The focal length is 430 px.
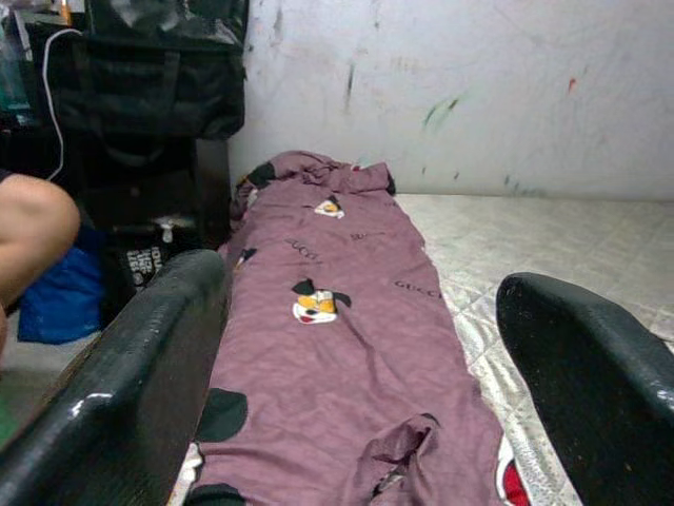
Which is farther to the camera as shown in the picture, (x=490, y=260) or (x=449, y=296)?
(x=490, y=260)

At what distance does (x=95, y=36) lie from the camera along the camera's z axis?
0.874 m

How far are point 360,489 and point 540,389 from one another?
0.399 metres

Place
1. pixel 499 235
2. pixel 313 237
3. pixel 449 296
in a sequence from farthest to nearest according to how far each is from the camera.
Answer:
pixel 499 235, pixel 313 237, pixel 449 296

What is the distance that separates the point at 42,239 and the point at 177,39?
732 millimetres

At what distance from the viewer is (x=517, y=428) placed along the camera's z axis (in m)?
0.582

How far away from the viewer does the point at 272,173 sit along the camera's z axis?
1.304 metres

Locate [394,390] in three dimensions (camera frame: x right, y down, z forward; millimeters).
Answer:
(75, 192, 601)

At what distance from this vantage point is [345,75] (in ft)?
4.242

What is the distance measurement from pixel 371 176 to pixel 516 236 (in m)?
0.452

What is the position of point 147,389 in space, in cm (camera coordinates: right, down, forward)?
(-2.7, 1.9, 6.1)

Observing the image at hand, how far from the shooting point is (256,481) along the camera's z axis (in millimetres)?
476

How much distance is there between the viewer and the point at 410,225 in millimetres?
1114

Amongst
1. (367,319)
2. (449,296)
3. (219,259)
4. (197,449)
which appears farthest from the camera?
(449,296)

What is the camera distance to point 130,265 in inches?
43.59

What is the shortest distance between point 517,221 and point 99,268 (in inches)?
46.37

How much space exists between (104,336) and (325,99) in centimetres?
134.3

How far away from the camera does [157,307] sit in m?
0.071

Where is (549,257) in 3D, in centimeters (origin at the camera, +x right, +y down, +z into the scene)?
(51.1, 1.1, 105.4)

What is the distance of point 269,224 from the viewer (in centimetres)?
106.5

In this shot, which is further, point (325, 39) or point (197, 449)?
point (325, 39)

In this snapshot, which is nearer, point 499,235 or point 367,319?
point 367,319

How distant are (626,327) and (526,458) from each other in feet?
1.847
